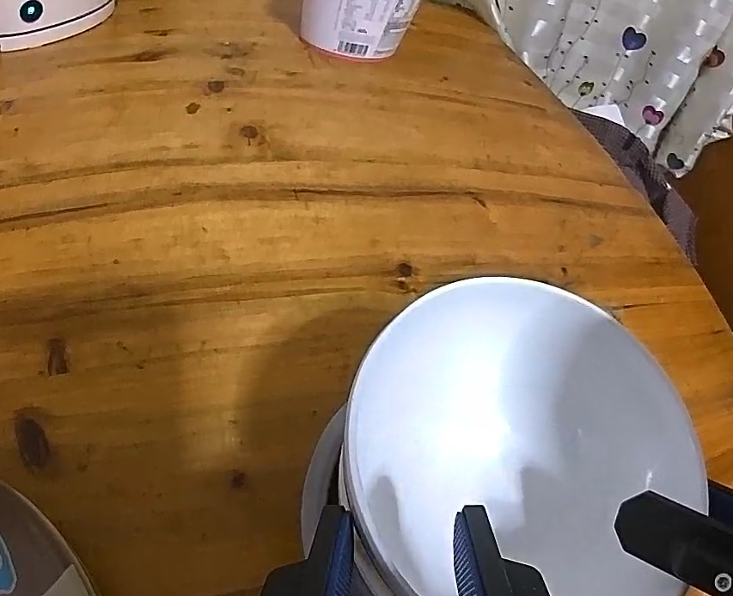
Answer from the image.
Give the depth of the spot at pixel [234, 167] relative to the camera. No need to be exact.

297 mm

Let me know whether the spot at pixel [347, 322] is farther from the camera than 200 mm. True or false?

true

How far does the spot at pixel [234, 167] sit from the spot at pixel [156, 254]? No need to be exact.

80 mm

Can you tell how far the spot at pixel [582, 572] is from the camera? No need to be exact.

139 mm

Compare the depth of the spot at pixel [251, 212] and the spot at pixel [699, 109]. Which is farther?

the spot at pixel [699, 109]

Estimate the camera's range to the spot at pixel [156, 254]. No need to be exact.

244 mm

